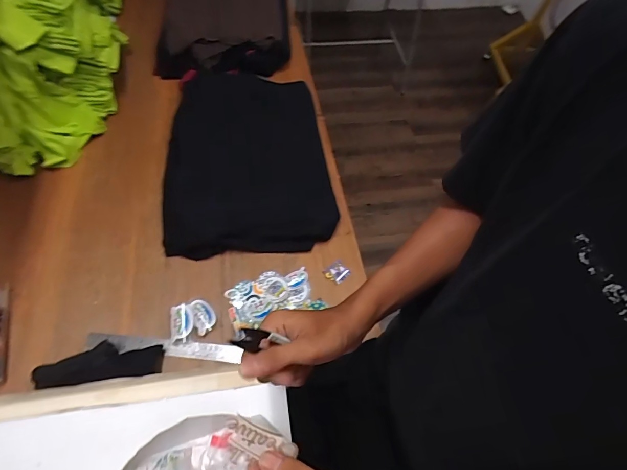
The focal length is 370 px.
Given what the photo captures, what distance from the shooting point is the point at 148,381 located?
0.509 metres

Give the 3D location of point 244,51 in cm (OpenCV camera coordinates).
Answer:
(-19.7, -52.6, 105.2)

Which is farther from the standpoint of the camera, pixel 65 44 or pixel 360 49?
pixel 360 49

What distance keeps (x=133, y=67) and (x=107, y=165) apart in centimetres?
35.3

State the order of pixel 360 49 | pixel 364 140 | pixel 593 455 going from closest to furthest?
pixel 593 455 → pixel 364 140 → pixel 360 49

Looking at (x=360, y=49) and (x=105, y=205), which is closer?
(x=105, y=205)

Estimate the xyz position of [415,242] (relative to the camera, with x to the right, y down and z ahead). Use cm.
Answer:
(12.4, 1.0, 44.7)

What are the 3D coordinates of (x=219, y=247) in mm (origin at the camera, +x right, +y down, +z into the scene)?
(-198, 25, 774)

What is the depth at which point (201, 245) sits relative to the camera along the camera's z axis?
769 millimetres

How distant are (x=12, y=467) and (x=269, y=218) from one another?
1.838ft

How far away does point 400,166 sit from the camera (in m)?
2.048

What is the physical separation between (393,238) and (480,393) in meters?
1.404

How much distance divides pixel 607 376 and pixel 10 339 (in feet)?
2.870

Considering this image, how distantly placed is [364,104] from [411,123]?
0.309m

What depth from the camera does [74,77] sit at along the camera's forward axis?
86.4cm

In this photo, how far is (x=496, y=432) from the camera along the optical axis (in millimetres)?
379

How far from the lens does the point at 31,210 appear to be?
31.45 inches

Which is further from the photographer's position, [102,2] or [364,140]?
[364,140]

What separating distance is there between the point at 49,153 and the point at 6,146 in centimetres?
8.4

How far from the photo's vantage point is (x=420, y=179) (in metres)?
2.002

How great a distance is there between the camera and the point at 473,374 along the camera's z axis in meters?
0.411

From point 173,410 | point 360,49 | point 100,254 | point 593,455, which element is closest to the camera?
point 593,455

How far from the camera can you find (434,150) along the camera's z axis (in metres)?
2.100
